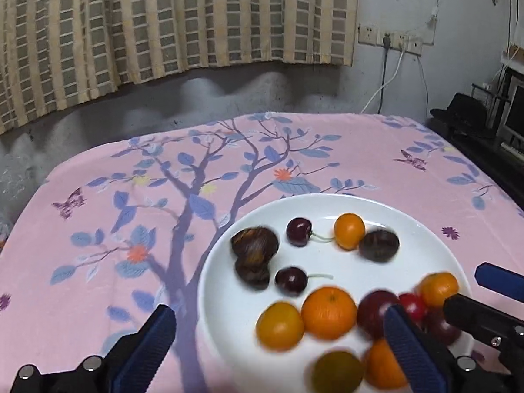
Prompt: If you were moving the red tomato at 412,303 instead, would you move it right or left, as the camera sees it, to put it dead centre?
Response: left

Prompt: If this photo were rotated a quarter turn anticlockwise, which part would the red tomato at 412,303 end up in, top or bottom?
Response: top

